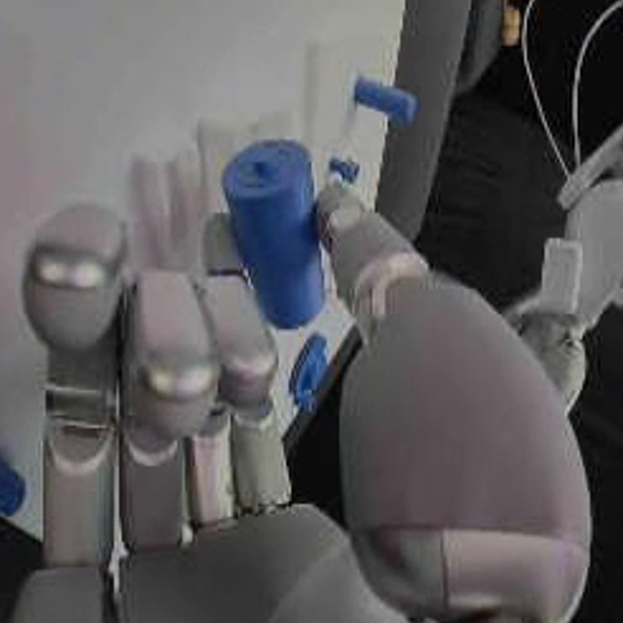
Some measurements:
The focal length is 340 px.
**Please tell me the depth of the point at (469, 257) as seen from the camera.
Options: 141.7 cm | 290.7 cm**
141.7 cm

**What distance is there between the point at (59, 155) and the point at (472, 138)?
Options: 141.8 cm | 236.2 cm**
236.2 cm

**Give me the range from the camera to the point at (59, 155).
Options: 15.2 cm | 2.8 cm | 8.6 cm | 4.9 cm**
8.6 cm

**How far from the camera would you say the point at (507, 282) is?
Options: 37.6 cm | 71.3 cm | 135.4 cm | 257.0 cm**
135.4 cm

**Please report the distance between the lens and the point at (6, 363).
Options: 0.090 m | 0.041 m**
0.090 m

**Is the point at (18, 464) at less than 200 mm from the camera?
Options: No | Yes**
Yes

